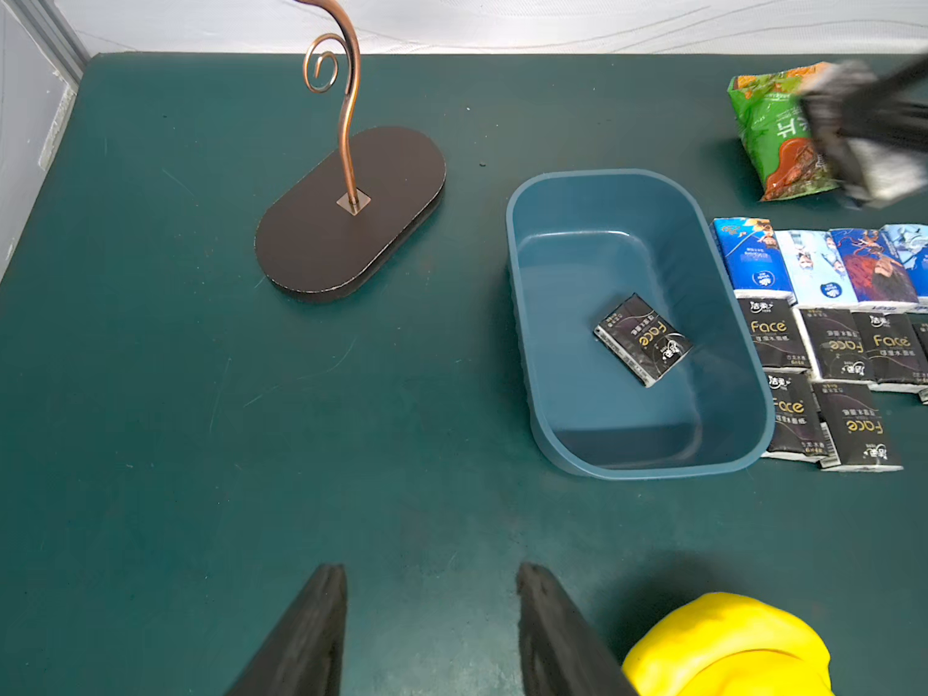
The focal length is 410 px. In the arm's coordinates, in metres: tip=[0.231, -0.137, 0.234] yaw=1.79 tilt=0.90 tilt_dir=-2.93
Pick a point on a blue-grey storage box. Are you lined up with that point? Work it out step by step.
Blue-grey storage box: pixel (609, 234)
Where the gripper would land, going straight down: (433, 571)
Offset right in the image ≈ 0.170 m
Offset up in the image ≈ 0.272 m
Image right, in the arm's axes = (cos(yaw), sin(yaw)) = (cos(1.79), sin(1.79)) = (-0.217, 0.976)
Image up, in the arm's axes = (-sin(yaw), cos(yaw)) = (-0.976, -0.217)
Move = offset right × image right + offset up × image up = 0.170 × (-0.217, 0.976) + 0.272 × (-0.976, -0.217) = (-0.302, 0.107) m
Goal = tip + move = (0.231, -0.137) + (-0.302, 0.107) = (-0.071, -0.030) m
Distance to move = √((-0.302)² + 0.107²) = 0.320 m
Lined up (within 0.02 m)? 0.320 ≥ 0.02, so no
